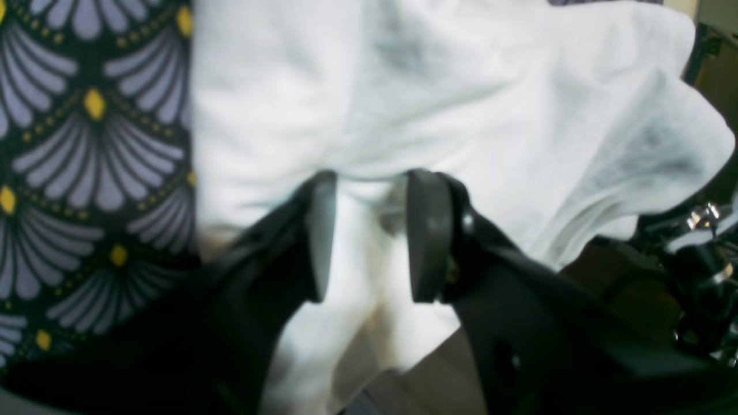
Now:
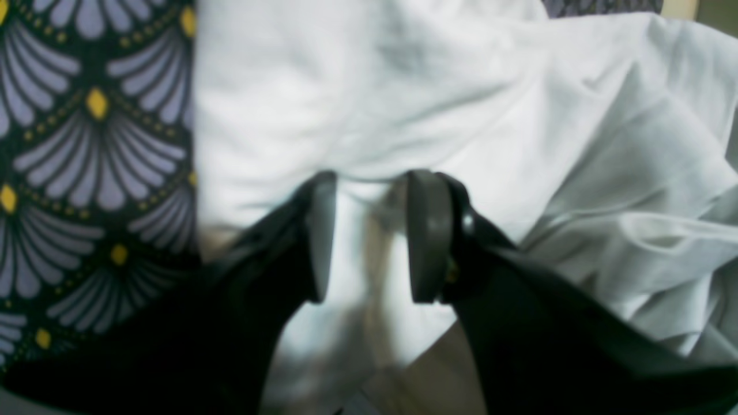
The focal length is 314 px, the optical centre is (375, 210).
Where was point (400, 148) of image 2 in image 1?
[401, 146]
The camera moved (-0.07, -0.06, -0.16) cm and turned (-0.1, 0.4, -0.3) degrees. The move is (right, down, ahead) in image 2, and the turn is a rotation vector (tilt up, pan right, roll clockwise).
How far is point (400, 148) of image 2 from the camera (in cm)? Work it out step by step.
Match in image 1: (401, 146)
Lens distortion: small
Without the rotation = (401, 146) rotated by (0.1, -0.4, 0.3) degrees = (399, 146)
Disparity in y = 146 - 148 = -2 px, too small to triangulate
Depth ≈ 11.0 cm
